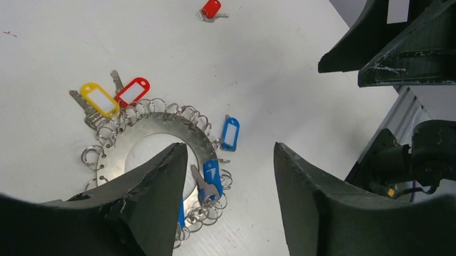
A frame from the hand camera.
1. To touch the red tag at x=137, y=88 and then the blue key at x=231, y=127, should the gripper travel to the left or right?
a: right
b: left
a
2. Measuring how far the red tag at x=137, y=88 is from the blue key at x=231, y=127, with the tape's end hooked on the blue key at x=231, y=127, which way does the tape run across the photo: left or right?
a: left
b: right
a
